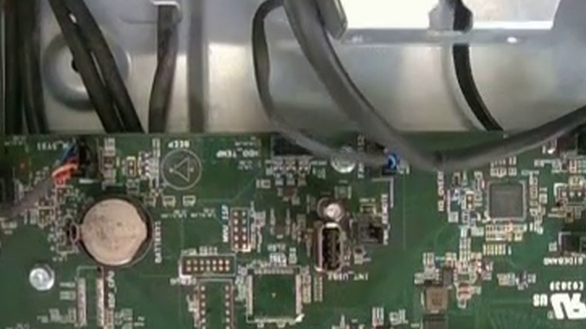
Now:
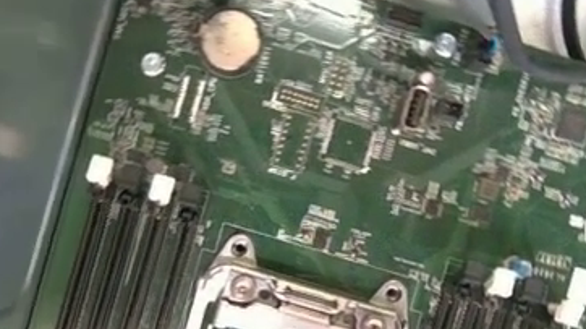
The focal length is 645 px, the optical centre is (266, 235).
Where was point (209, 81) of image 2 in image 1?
[107, 277]
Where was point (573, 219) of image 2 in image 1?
[537, 299]
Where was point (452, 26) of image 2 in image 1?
[345, 137]
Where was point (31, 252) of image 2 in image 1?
out of view
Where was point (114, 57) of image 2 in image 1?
out of view
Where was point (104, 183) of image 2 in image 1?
out of view
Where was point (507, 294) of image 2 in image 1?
out of view
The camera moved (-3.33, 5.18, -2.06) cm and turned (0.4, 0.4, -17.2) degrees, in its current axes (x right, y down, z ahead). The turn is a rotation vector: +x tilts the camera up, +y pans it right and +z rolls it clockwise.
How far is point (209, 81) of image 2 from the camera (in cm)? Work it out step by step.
Match in image 1: (107, 277)
Lens distortion: small
Corrected for the turn = (107, 277) rotated by (-0.4, -0.4, 17.2) degrees = (96, 232)
Disparity in y = 232 - 81 = 151 px
Pixels from centre = 232 - 235 = -3 px
Depth = (focal length * move down - pixels from centre * move ahead) / disparity = (645 * 5.18 - (-3) * (-2.06)) / 151 = (3341.1 - 6.18) / 151 = 3334.92 / 151 = 22.1 cm
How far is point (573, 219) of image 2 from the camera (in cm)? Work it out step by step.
Match in image 1: (537, 299)
Lens distortion: small
Corrected for the turn = (537, 299) rotated by (-0.4, -0.4, 17.2) degrees = (500, 380)
Disparity in y = 380 - 219 = 161 px
Pixels from centre = 380 - 235 = 145 px
Depth = (focal length * move down - pixels from centre * move ahead) / disparity = (645 * 5.18 - 145 * (-2.06)) / 161 = (3341.1 - (-298.7)) / 161 = 3639.8 / 161 = 22.6 cm
